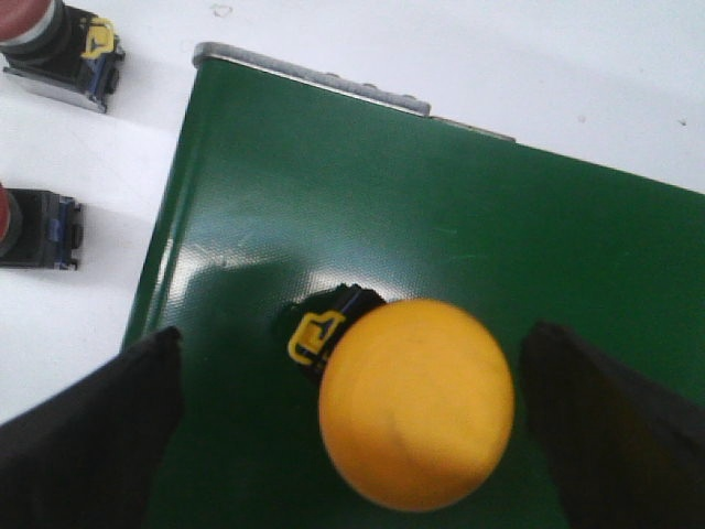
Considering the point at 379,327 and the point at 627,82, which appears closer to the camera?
the point at 379,327

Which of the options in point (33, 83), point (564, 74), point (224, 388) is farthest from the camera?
point (564, 74)

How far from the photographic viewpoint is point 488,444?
0.107 m

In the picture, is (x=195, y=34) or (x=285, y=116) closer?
(x=285, y=116)

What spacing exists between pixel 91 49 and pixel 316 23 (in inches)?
3.95

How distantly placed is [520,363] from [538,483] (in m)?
0.086

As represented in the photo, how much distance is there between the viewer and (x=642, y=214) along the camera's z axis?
0.636 feet

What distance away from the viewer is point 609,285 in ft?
0.623

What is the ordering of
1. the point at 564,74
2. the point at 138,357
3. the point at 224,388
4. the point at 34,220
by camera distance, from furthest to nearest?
the point at 564,74
the point at 34,220
the point at 224,388
the point at 138,357

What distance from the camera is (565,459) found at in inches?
3.85

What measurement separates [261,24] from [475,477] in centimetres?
21.6

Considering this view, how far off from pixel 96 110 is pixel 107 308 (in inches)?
3.32

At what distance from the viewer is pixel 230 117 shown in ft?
0.577

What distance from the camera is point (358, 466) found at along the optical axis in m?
0.106

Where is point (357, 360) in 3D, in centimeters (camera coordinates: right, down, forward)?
(0.1, 2.4, 10.9)

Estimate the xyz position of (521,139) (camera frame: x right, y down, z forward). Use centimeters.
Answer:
(8.2, -4.9, 26.5)

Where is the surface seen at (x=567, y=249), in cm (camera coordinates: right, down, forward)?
(7.5, 0.3, 18.9)

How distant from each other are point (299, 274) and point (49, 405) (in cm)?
10.3

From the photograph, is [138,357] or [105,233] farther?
[105,233]

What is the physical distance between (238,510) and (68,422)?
0.360 ft

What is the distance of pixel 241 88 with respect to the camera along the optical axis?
6.96 inches

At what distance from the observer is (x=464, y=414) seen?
0.107 metres

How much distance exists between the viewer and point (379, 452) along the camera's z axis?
10.5cm
